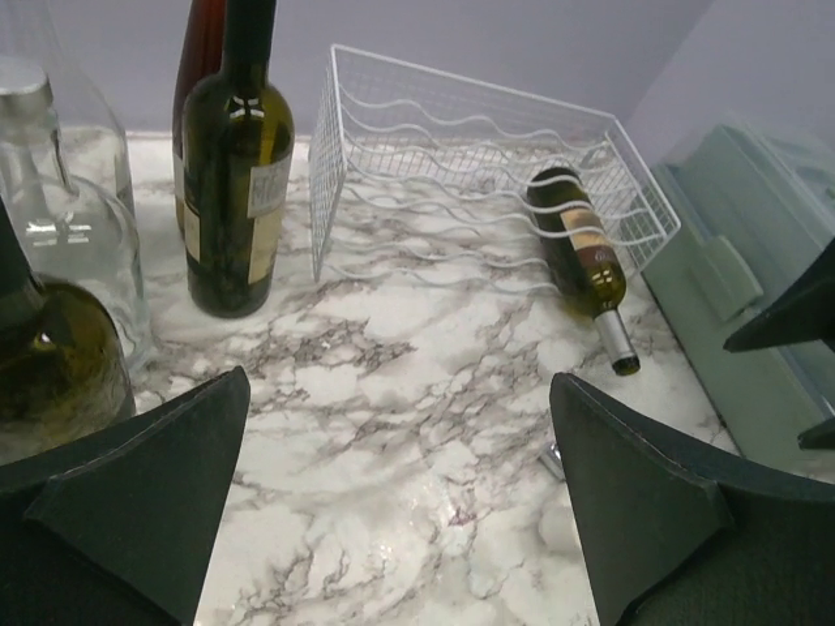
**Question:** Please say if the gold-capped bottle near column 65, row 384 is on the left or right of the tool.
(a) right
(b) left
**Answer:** (b)

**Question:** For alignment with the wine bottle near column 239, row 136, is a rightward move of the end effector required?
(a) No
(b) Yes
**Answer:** (a)

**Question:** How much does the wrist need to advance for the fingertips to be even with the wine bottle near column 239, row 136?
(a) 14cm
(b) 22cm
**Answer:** (b)

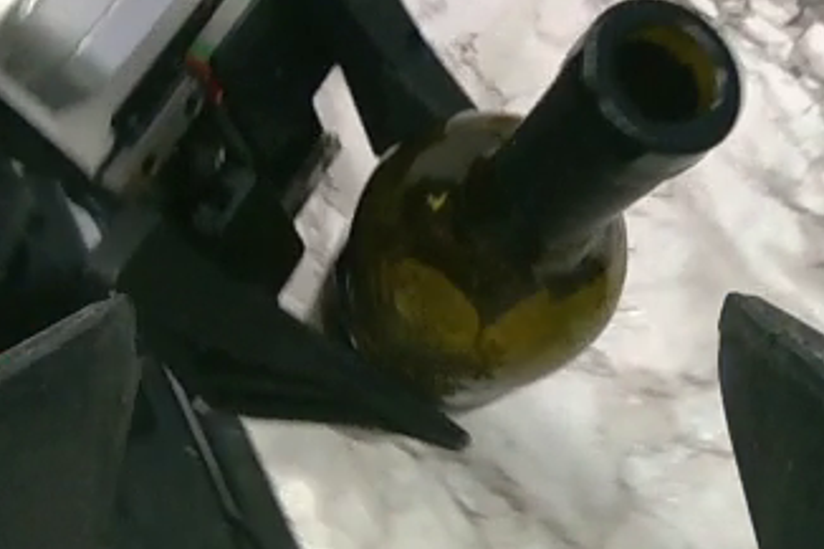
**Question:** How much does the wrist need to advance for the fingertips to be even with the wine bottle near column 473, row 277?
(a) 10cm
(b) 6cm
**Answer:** (b)

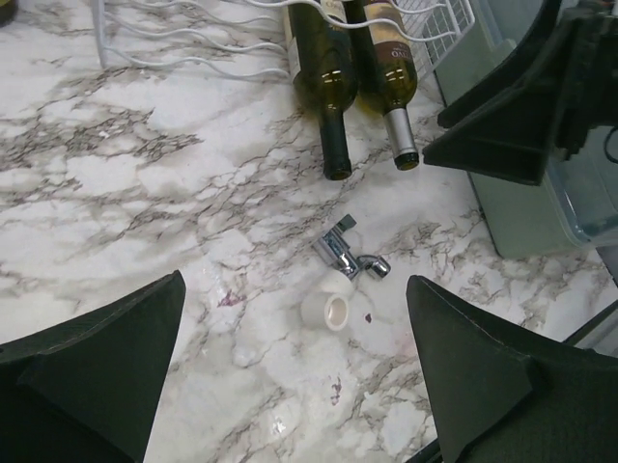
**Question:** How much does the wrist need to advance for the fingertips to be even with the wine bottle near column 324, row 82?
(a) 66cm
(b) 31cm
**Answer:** (b)

